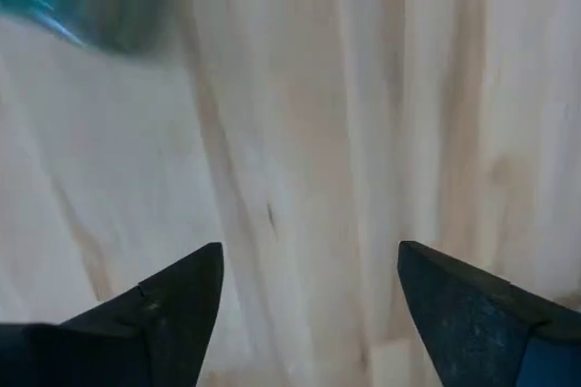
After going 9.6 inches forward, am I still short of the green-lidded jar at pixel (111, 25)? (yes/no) No
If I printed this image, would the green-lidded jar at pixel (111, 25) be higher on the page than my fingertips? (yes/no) Yes
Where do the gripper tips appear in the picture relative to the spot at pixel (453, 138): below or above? Below
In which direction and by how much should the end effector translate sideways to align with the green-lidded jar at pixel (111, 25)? 3.8 inches to the left
